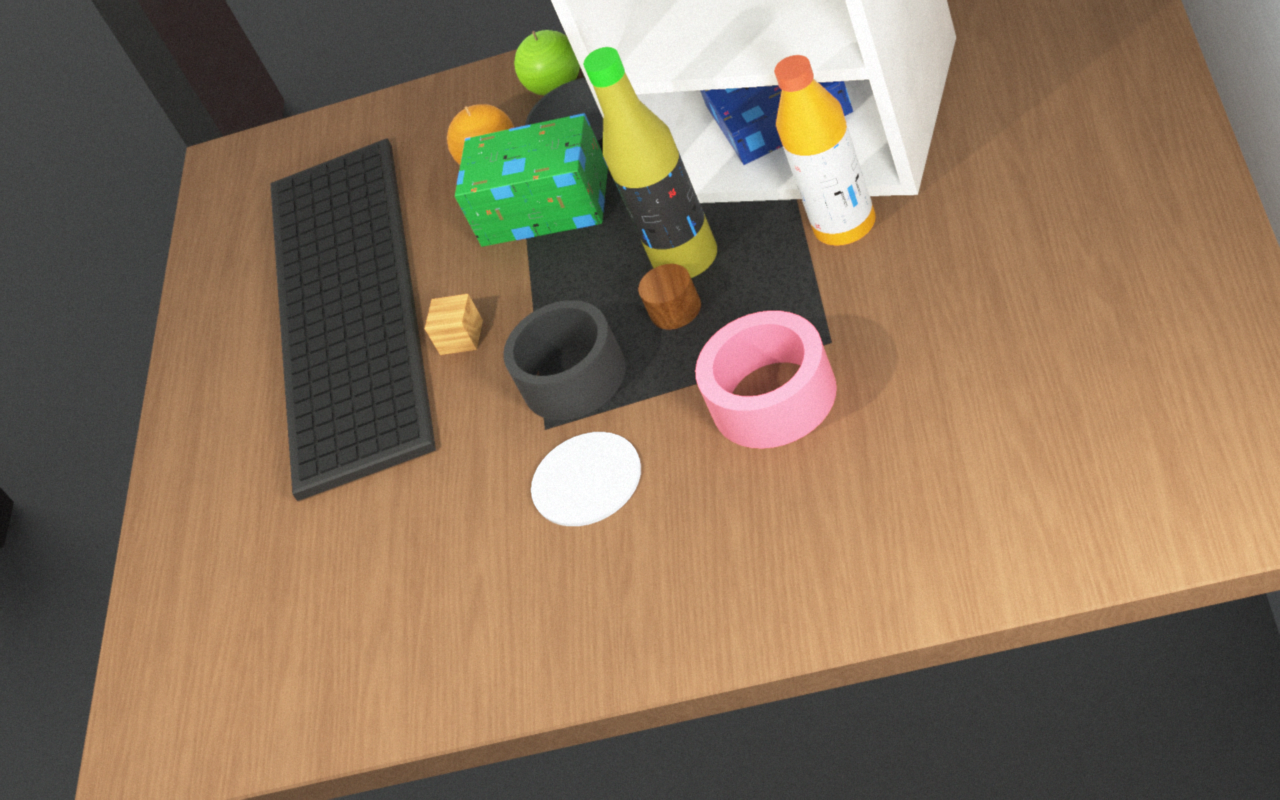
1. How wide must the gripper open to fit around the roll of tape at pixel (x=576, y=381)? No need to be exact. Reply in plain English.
Somewhere near 0.1 m.
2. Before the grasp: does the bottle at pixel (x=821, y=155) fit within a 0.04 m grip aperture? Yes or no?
No
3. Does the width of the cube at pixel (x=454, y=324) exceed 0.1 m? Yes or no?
No
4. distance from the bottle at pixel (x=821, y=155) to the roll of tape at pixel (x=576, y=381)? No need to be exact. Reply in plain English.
Looks like 0.3 m.
